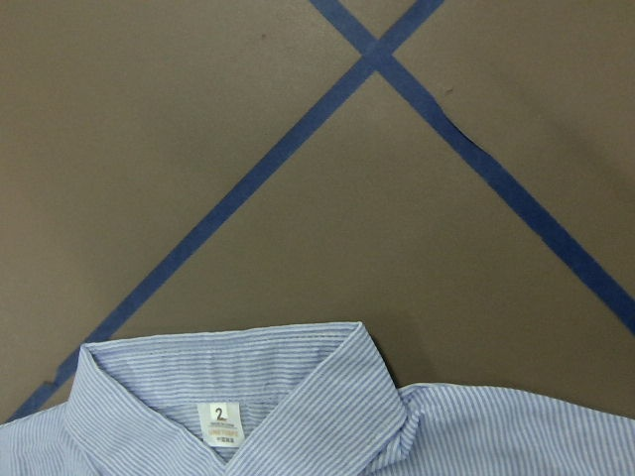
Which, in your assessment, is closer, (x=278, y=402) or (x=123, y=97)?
(x=278, y=402)

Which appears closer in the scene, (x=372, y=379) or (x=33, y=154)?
(x=372, y=379)

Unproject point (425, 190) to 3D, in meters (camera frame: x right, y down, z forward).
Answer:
(0.050, -0.021, 0.216)

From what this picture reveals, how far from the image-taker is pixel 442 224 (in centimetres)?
21.3

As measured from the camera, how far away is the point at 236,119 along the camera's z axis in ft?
0.796

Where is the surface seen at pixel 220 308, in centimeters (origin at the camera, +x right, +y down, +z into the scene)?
(-5.2, 3.8, 24.2)

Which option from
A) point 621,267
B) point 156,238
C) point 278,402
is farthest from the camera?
point 156,238

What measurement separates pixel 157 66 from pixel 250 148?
7.5 cm

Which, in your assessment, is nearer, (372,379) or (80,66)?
(372,379)

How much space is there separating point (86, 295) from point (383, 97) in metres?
0.198

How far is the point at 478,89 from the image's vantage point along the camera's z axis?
210mm

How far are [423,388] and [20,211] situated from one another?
25.4cm

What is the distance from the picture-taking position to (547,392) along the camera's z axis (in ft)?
0.654

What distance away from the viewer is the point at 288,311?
23.3 centimetres

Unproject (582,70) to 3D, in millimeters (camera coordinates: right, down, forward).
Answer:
(115, -72, 199)

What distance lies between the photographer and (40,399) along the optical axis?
0.273 metres

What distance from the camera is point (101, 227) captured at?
26.2cm

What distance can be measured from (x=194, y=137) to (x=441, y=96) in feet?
0.424

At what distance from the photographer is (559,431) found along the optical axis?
0.196 meters

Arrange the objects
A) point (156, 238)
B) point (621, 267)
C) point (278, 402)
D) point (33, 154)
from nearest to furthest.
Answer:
point (621, 267), point (278, 402), point (156, 238), point (33, 154)

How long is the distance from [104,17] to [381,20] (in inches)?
6.39

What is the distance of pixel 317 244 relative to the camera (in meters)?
0.229

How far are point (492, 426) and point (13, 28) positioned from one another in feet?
1.154
